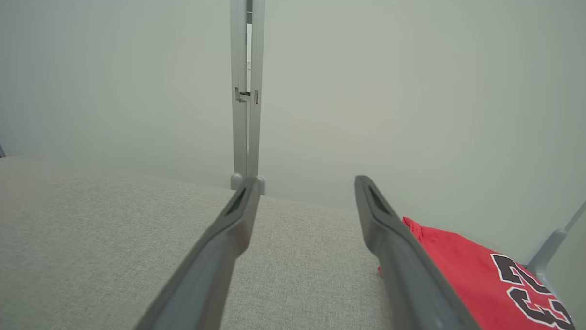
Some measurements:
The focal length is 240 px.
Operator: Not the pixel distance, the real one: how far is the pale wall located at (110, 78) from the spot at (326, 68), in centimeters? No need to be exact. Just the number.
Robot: 62
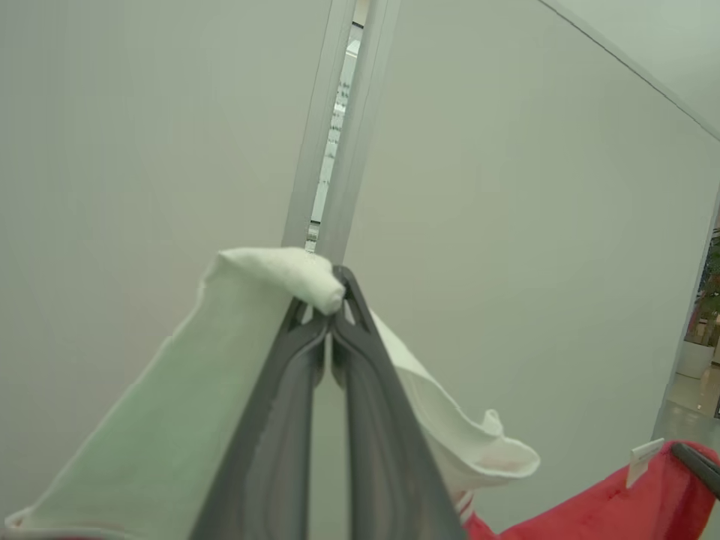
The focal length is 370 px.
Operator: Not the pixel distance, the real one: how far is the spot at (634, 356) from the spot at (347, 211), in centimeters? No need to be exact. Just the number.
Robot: 72
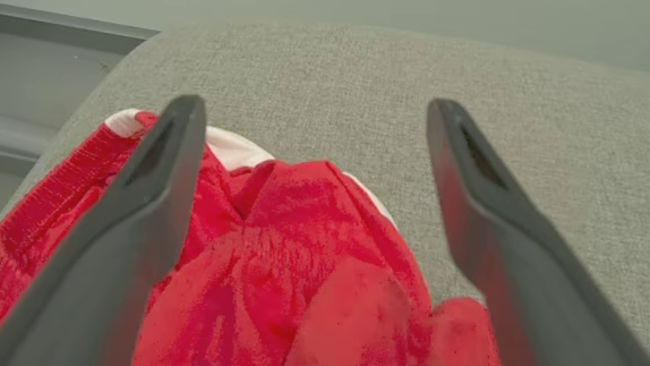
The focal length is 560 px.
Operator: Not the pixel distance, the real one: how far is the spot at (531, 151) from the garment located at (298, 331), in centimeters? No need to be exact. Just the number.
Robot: 17
